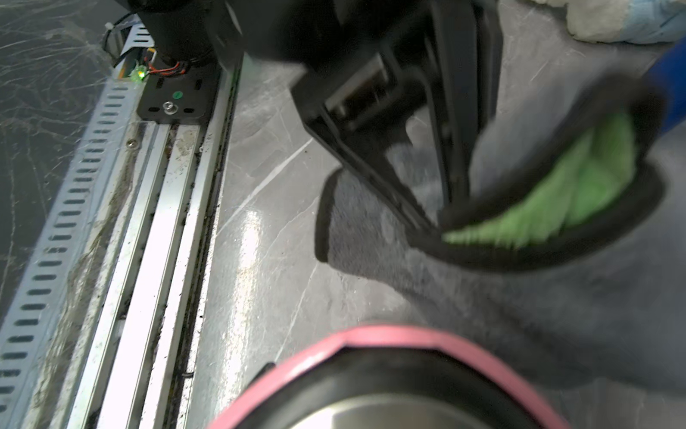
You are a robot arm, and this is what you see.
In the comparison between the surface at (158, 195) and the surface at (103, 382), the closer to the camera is the surface at (103, 382).
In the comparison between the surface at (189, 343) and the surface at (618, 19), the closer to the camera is the surface at (189, 343).
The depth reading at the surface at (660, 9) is 0.293 meters.
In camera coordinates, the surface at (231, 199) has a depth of 0.305 meters.
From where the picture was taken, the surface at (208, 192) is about 0.311 meters away.
